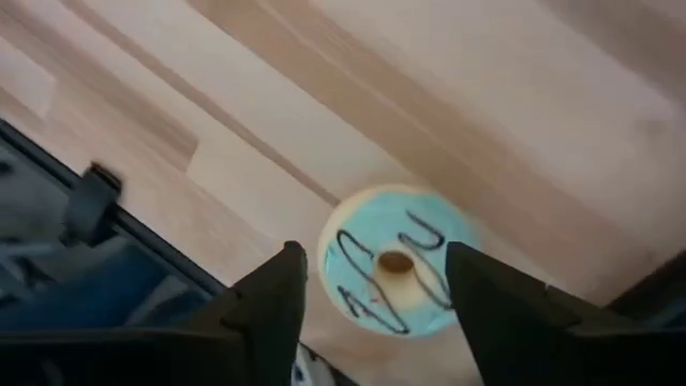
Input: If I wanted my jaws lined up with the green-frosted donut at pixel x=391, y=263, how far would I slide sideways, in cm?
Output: right: 1.3 cm
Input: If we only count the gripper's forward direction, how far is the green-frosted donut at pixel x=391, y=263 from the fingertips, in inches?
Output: 2.1 in
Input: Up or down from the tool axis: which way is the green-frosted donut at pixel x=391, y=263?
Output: down
